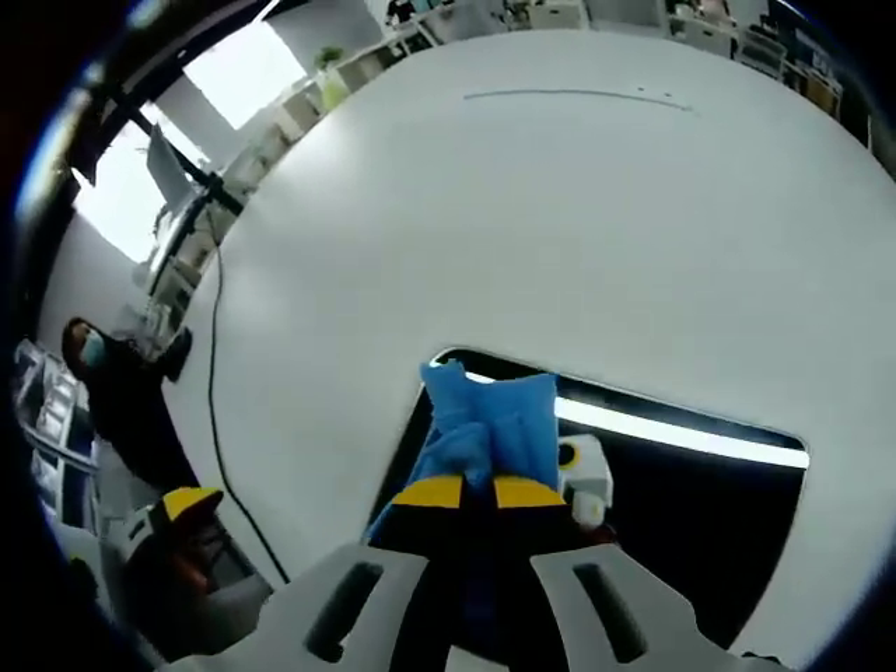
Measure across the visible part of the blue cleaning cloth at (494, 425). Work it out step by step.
Real size ≈ 5.1 cm
Endpoints: (432, 422), (558, 430)
Apparent size = √((558 - 432)² + (430 - 422)²) = 126 px
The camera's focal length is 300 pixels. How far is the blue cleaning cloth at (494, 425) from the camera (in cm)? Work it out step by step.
Depth = focal length · real size / apparent size = 300 · 5.1 / 126 = 12.1 cm
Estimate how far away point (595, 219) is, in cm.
16.6
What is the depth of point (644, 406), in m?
0.116
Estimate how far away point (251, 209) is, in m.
0.419
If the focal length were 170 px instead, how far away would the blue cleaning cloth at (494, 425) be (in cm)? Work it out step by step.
Depth = focal length · real size / apparent size = 170 · 5.1 / 126 = 6.9 cm
